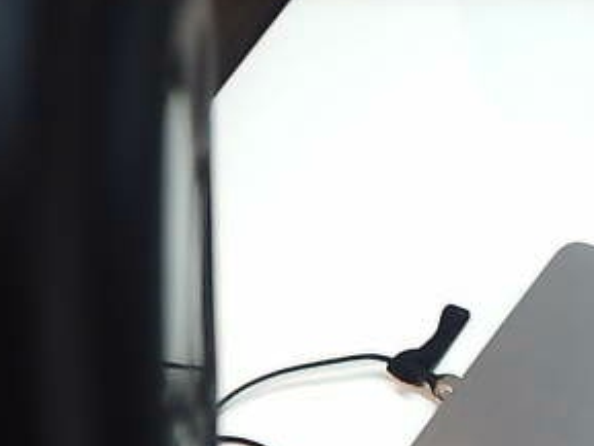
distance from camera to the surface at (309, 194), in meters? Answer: around 0.658 m
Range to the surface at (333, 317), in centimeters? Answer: around 54.6 cm
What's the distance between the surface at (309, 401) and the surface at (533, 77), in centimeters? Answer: around 23.0 cm
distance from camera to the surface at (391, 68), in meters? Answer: around 0.685 m
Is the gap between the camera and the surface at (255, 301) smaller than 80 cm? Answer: yes
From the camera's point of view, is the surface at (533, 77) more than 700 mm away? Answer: no
